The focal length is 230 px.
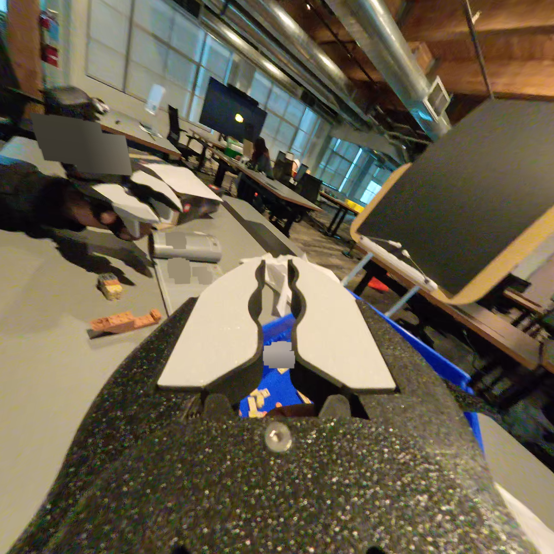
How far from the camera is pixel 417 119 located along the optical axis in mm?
4212

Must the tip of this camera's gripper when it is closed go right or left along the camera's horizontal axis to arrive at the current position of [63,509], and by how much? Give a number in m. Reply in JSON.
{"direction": "left", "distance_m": 0.039}

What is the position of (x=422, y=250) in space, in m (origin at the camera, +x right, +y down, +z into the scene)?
(0.314, -0.057, 0.502)

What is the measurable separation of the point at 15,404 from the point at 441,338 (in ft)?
11.545

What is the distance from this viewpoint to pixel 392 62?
3.049 m

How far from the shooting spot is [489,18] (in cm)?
256.0

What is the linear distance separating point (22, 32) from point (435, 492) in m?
3.374

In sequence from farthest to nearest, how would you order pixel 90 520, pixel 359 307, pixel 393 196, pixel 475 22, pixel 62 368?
pixel 475 22
pixel 393 196
pixel 62 368
pixel 359 307
pixel 90 520

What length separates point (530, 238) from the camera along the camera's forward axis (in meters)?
0.391

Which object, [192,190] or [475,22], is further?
[475,22]

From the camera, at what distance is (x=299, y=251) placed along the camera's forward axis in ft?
2.734

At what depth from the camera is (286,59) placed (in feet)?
16.261

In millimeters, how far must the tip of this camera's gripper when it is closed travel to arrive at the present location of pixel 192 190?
558

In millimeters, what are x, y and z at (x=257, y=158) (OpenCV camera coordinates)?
(-320, -1915, 3757)

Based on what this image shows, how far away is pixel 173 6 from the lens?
492.9 cm

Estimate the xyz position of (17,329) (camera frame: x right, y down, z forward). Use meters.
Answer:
(-0.261, 0.052, 0.233)

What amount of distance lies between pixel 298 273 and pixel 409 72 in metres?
4.583

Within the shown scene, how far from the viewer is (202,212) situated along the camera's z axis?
68.3 cm

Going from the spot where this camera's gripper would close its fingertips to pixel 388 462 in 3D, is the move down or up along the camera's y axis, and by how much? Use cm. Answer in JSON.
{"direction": "down", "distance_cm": 4.6}

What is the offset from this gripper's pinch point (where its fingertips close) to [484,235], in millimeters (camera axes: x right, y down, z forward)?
(388, -69, 291)

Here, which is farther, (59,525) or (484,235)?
(484,235)

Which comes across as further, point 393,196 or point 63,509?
point 393,196

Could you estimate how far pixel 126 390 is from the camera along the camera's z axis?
0.061m

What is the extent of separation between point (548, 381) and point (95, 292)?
1.992 m

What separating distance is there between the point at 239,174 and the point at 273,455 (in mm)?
3799

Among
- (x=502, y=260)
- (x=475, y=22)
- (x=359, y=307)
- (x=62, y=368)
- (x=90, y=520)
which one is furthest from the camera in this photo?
(x=475, y=22)

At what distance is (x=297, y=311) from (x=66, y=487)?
0.080m
